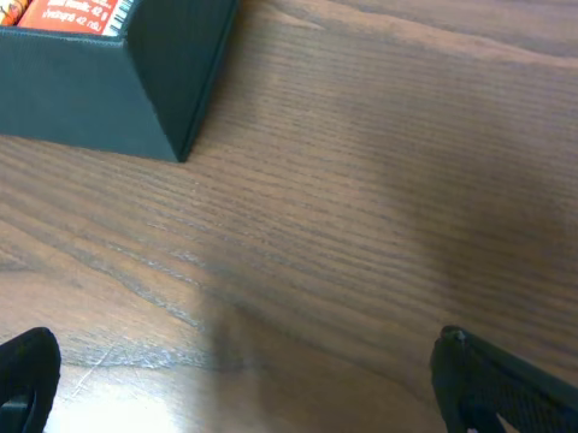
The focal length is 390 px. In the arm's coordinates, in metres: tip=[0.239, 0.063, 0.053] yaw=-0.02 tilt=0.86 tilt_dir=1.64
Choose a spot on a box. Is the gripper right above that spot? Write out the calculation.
Box: at (87, 90)
Going straight down, the gripper lands at: (256, 372)
Error right in the picture: about -0.063 m
Error up in the picture: about 0.101 m
Picture right, in the arm's axes = (cos(yaw), sin(yaw)) = (cos(-0.02), sin(-0.02)) = (1.000, -0.020)
Picture up, in the arm's axes = (-sin(yaw), cos(yaw)) = (0.020, 1.000)
Move = error right * picture right + error up * picture up = -0.063 * (1.000, -0.020) + 0.101 * (0.020, 1.000) = (-0.061, 0.102) m
Goal = tip + move = (0.239, 0.063) + (-0.061, 0.102) = (0.178, 0.165) m
Length of the move = sqrt((-0.061)^2 + 0.102^2) = 0.119 m
Lined up (within 0.02 m)? 0.119 >= 0.02, so no
